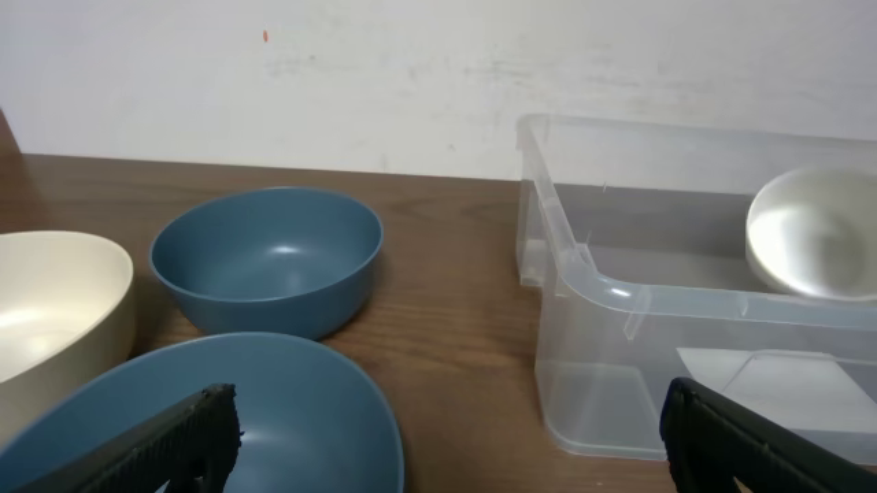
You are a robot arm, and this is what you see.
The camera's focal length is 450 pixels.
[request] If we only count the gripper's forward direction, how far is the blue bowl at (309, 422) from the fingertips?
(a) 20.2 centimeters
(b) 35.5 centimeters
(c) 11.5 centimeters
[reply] (c)
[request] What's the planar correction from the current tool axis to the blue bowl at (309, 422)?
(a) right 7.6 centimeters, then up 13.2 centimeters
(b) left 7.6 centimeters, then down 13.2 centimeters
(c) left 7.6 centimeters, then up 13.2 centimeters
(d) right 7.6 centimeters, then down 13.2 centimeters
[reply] (b)
